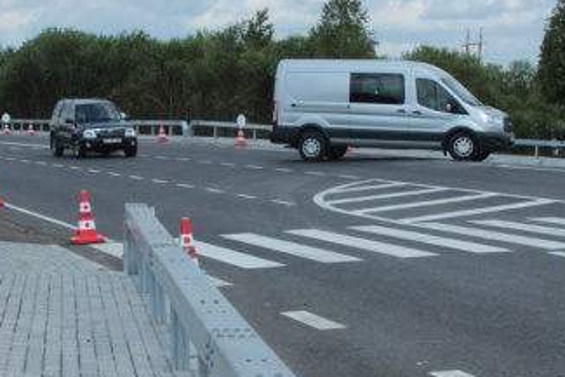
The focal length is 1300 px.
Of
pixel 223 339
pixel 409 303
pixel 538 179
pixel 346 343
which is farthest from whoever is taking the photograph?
pixel 538 179

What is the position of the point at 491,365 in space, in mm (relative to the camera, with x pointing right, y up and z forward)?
(1458, -1239, 9081)

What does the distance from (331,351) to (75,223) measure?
39.1ft

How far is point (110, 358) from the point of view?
29.5 feet

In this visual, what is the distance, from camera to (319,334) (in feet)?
34.5

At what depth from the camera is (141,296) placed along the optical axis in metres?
12.2

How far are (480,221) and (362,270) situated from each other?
5.90 metres

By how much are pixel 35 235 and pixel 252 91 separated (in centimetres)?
5638

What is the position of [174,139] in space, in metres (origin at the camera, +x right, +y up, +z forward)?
(-4.94, 2.22, 59.78)

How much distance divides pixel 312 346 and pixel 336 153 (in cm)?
2776

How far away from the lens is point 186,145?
178 feet

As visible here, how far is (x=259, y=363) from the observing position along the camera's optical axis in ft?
18.2

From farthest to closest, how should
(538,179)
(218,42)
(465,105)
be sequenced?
(218,42)
(465,105)
(538,179)

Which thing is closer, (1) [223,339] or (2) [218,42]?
(1) [223,339]

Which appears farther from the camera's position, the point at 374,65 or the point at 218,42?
the point at 218,42

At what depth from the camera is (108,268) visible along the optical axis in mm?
15014

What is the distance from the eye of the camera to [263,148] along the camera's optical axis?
49.7 meters

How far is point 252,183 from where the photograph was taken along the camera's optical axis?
28945 mm

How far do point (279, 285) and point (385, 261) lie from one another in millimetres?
2133

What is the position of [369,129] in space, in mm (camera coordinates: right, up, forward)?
(2391, 1622, 36049)

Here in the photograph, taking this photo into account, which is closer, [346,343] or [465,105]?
[346,343]

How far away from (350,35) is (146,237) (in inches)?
2533

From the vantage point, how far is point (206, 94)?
262 feet
